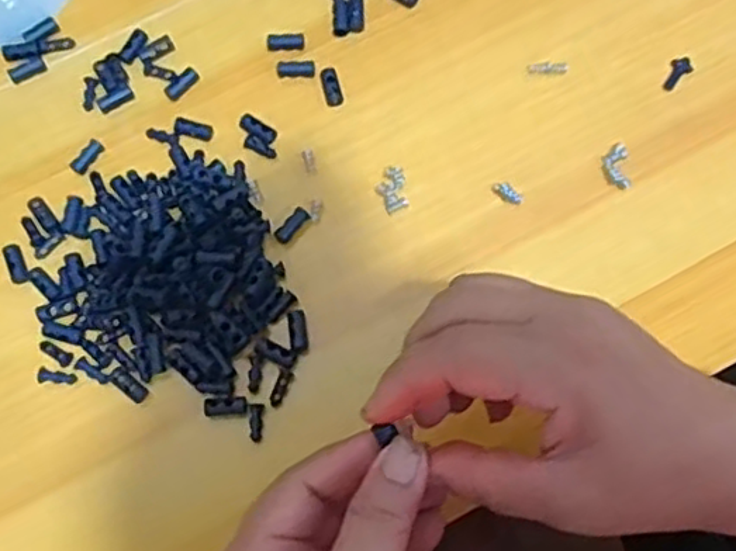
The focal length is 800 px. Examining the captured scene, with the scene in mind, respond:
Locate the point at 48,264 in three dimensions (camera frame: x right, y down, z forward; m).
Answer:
(-0.150, -0.004, 0.380)

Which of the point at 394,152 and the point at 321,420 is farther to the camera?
the point at 394,152

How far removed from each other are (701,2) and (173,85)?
27.0cm

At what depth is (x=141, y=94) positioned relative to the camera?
0.41 m

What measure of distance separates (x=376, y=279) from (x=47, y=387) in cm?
15.6

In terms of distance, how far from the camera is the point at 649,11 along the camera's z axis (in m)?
0.42

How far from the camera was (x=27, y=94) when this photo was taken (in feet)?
1.35

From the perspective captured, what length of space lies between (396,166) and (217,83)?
102mm

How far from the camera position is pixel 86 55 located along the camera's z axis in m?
0.42

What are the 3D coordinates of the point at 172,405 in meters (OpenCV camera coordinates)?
(-0.087, 0.059, 0.355)

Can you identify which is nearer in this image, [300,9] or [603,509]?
[603,509]

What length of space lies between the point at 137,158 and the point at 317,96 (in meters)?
0.09

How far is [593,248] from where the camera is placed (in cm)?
37.3

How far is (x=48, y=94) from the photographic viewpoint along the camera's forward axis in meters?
0.41

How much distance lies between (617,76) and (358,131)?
0.13 m

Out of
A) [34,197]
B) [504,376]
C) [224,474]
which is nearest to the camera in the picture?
[504,376]

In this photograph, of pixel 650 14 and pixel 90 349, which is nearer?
pixel 90 349

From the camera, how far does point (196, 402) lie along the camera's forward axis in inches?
13.97

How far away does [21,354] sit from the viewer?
36.5 cm

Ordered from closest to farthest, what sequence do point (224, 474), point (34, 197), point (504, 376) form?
point (504, 376)
point (224, 474)
point (34, 197)

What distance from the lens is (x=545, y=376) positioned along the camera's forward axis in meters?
0.24

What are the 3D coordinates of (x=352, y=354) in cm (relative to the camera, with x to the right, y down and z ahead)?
(-0.7, 3.7, 35.9)

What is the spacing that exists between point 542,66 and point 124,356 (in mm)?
246
